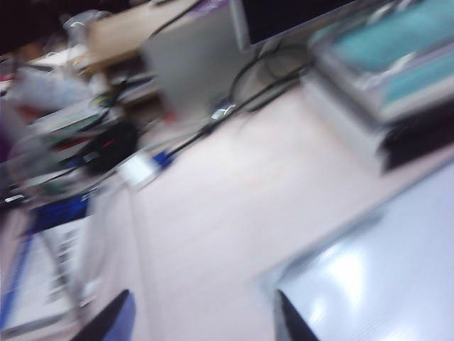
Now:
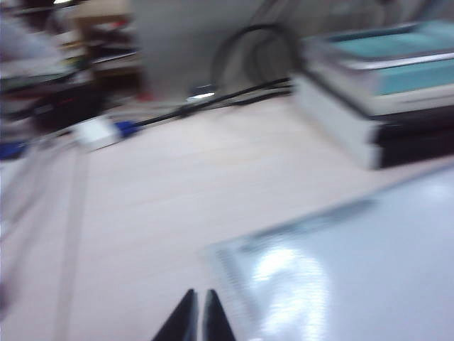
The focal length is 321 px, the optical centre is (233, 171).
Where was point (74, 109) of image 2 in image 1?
[115, 149]
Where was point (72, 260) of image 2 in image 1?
[156, 300]
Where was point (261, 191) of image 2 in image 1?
[289, 212]
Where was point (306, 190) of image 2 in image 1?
[327, 206]
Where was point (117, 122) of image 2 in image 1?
[154, 155]
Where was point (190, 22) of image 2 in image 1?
[197, 49]
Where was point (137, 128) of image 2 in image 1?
[172, 157]
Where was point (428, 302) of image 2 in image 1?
[431, 307]
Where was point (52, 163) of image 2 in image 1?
[113, 207]
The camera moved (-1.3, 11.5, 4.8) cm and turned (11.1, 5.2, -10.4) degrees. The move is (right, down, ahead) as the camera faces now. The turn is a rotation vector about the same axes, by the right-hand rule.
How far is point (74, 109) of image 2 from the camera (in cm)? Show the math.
Match in image 1: (115, 149)
Lens distortion: small
Without the rotation = (115, 149) rotated by (-11.1, -5.2, 10.4) degrees = (81, 187)
Parallax in y = 187 - 109 = 78 px
Pixels from centre = 187 - 171 = 16 px
Depth = (focal length × move down - pixels from centre × move ahead) / parallax = (321 × 11.5 - 16 × 4.8) / 78 = (3691.5 - 76.8) / 78 = 3614.7 / 78 = 46.3 cm
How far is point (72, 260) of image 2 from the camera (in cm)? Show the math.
Match in image 1: (156, 300)
Lens distortion: small
Without the rotation = (156, 300) rotated by (-11.1, -5.2, 10.4) degrees = (83, 363)
Parallax in y = 363 - 260 = 103 px
Pixels from centre = 363 - 171 = 192 px
Depth = (focal length × move down - pixels from centre × move ahead) / parallax = (321 × 11.5 - 192 × 4.8) / 103 = (3691.5 - 921.6) / 103 = 2769.9 / 103 = 26.9 cm
